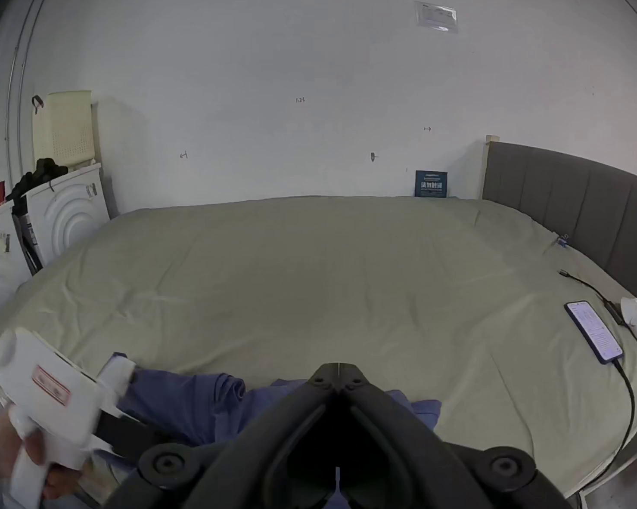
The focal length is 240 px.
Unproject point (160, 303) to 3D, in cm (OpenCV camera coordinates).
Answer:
(-31.4, 9.3, 41.7)

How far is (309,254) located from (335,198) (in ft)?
1.834

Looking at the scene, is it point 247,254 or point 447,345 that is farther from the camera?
point 247,254

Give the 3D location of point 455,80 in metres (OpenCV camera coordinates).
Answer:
(0.646, -0.865, 0.873)

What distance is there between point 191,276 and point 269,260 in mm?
181

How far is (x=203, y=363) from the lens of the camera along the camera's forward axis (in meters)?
0.300

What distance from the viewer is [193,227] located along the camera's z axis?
31.71 inches

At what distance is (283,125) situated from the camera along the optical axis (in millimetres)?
1049

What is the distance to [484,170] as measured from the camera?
3.269 feet

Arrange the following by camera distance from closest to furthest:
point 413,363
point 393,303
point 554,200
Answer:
1. point 413,363
2. point 393,303
3. point 554,200

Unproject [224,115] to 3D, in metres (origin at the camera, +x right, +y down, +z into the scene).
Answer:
(-0.474, -0.676, 1.033)

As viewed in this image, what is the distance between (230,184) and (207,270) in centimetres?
79.7

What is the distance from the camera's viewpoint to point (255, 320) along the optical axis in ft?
1.244

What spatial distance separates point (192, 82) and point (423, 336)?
4.682ft

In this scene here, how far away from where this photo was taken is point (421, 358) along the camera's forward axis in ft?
0.959

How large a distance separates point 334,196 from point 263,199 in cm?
33.3

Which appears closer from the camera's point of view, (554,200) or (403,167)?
(554,200)

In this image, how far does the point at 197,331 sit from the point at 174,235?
0.521 metres

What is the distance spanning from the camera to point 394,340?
32.6 centimetres

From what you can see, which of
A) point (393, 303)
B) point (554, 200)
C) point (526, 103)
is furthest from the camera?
point (526, 103)

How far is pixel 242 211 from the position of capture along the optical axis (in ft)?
3.143

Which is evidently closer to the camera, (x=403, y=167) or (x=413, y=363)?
(x=413, y=363)

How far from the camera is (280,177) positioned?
116.0cm
